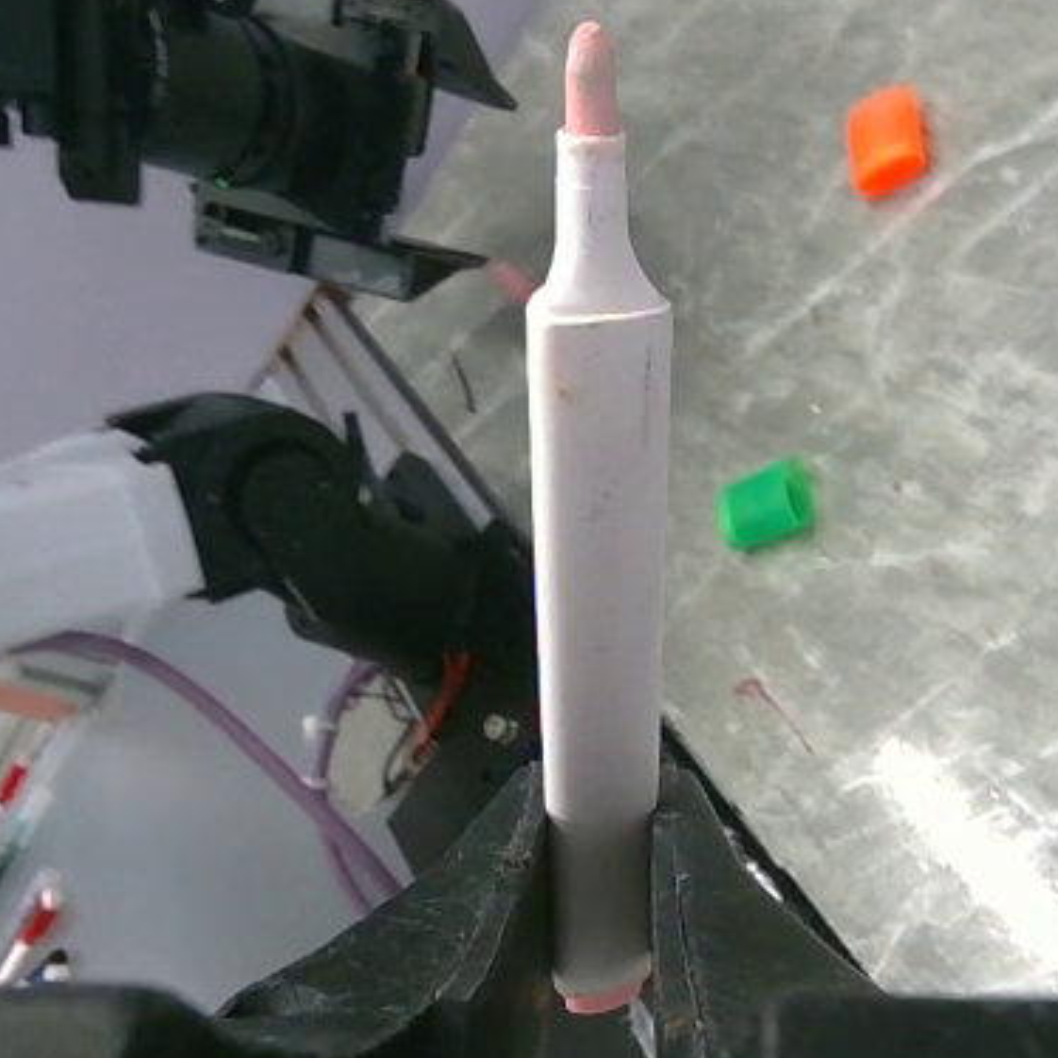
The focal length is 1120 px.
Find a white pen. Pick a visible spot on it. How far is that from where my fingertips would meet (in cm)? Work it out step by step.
Where the fingertips would meet: pixel (603, 797), depth ≈ 14.9 cm
White pen: pixel (601, 323), depth ≈ 9.6 cm
Forward = object depth − fingertip depth = 9.6 − 14.9 = -5.3 cm
Right of the fingertips ≈ 0.2 cm
Down from the fingertips ≈ -4.7 cm
Total distance = √(forward² + right² + down²) = √((-5.3)² + 0.2² + (-4.7)²) = 7.1 cm
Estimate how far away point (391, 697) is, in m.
0.515
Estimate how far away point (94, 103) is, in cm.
33.5
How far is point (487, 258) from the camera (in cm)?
52.7
